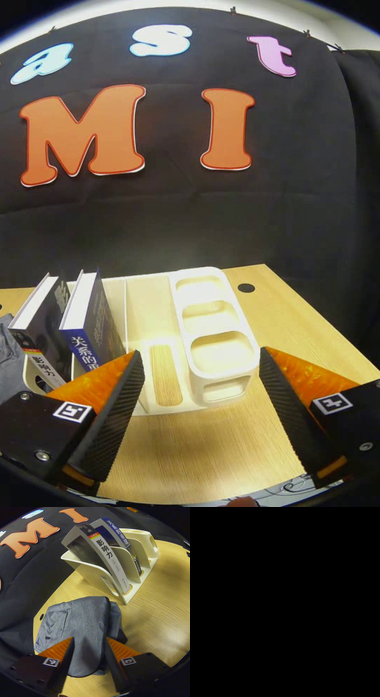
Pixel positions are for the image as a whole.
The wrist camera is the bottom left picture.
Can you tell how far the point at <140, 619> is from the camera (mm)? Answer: approx. 188 mm
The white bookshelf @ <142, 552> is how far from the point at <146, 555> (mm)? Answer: approx. 19 mm
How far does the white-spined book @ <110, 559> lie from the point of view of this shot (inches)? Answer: approx. 6.1 in
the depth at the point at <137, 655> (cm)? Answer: approx. 6.5 cm
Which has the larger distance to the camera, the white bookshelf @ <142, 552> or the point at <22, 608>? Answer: the point at <22, 608>
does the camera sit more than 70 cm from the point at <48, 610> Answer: no
